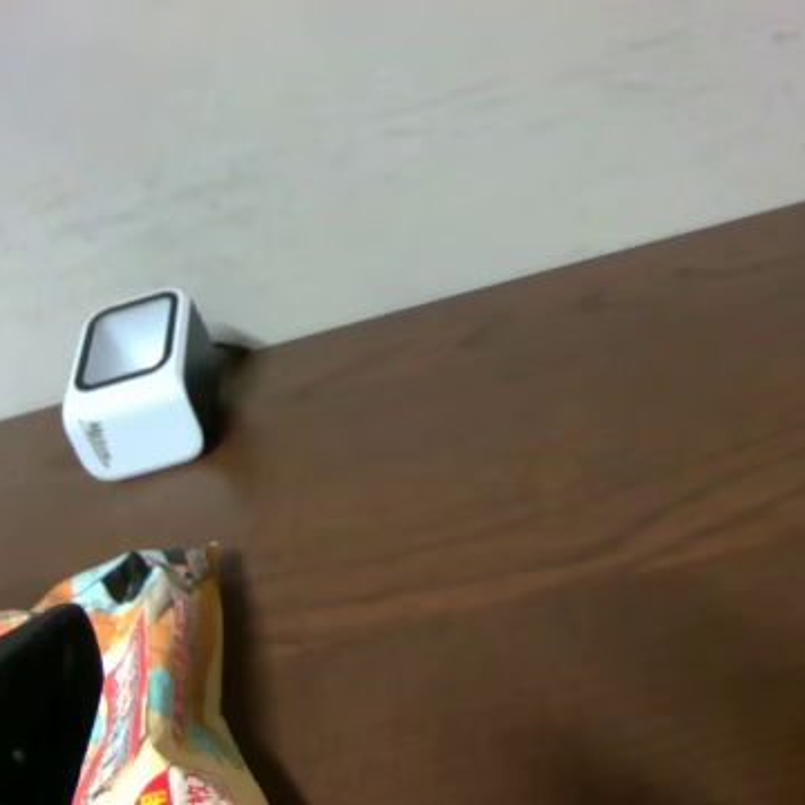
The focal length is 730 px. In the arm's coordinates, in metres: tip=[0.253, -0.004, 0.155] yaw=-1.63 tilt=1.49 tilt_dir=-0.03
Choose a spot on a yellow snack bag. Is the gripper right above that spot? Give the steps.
Yellow snack bag: at (159, 759)
Going straight down, the gripper lands: below the picture
Offset right in the picture ≈ -0.123 m
Offset up in the picture ≈ 0.074 m
Picture right, in the arm's axes = (cos(yaw), sin(yaw)) = (cos(-1.63), sin(-1.63)) = (-0.059, -0.998)
Picture up, in the arm's axes = (-sin(yaw), cos(yaw)) = (0.998, -0.059)
Move = offset right * picture right + offset up * picture up = -0.123 * (-0.059, -0.998) + 0.074 * (0.998, -0.059) = (0.081, 0.118) m
Goal = tip + move = (0.253, -0.004) + (0.081, 0.118) = (0.334, 0.114) m
Length of the move = sqrt(0.081^2 + 0.118^2) = 0.143 m
Lined up (within 0.02 m)? 0.143 >= 0.02, so no
